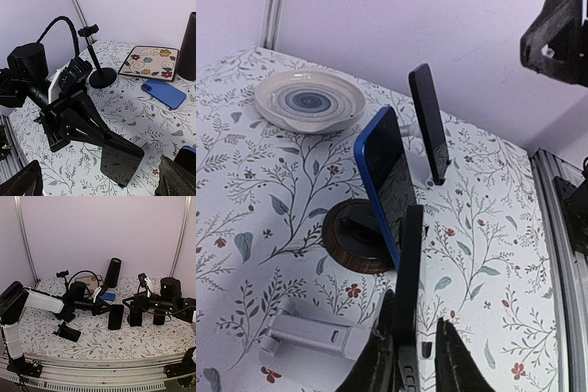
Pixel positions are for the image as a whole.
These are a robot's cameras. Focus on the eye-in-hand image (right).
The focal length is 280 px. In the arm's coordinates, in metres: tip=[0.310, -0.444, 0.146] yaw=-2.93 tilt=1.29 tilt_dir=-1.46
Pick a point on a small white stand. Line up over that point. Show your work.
Small white stand: at (311, 335)
Where the gripper would land: (357, 381)
Error right in the picture ≈ -0.040 m
Error up in the picture ≈ 0.019 m
Picture right, in the arm's axes = (cos(yaw), sin(yaw)) = (cos(-2.93), sin(-2.93)) = (-0.978, -0.210)
Picture up, in the arm's axes = (-sin(yaw), cos(yaw)) = (0.210, -0.978)
Move = error right × picture right + error up × picture up = -0.040 × (-0.978, -0.210) + 0.019 × (0.210, -0.978) = (0.043, -0.010) m
New position = tip + move = (0.310, -0.444) + (0.043, -0.010) = (0.353, -0.454) m
Distance to move = √(0.043² + (-0.010)²) = 0.044 m
Lined up to begin with (within 0.02 m)? 0.044 ≥ 0.02, so no
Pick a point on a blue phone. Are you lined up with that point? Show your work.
Blue phone: at (386, 191)
Where the gripper would land: (357, 381)
Error right in the picture ≈ -0.007 m, ignoring height (the point only appears right of the landing spot because of the viewpoint)
Error up in the picture ≈ 0.121 m
Picture right, in the arm's axes = (cos(yaw), sin(yaw)) = (cos(-2.93), sin(-2.93)) = (-0.978, -0.210)
Picture up, in the arm's axes = (-sin(yaw), cos(yaw)) = (0.210, -0.978)
Move = error right × picture right + error up × picture up = -0.007 × (-0.978, -0.210) + 0.121 × (0.210, -0.978) = (0.032, -0.117) m
New position = tip + move = (0.310, -0.444) + (0.032, -0.117) = (0.342, -0.561) m
Distance to move = √(0.032² + (-0.117)²) = 0.121 m
Lined up (within 0.02 m)? 0.121 ≥ 0.02, so no
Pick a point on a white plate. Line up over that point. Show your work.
White plate: at (311, 98)
Where the gripper would land: (357, 381)
Error right in the picture ≈ -0.139 m
Error up in the picture ≈ 0.386 m
Picture right, in the arm's axes = (cos(yaw), sin(yaw)) = (cos(-2.93), sin(-2.93)) = (-0.978, -0.210)
Picture up, in the arm's axes = (-sin(yaw), cos(yaw)) = (0.210, -0.978)
Move = error right × picture right + error up × picture up = -0.139 × (-0.978, -0.210) + 0.386 × (0.210, -0.978) = (0.217, -0.348) m
New position = tip + move = (0.310, -0.444) + (0.217, -0.348) = (0.527, -0.792) m
Distance to move = √(0.217² + (-0.348)²) = 0.410 m
Lined up to begin with (within 0.02 m)? 0.410 ≥ 0.02, so no
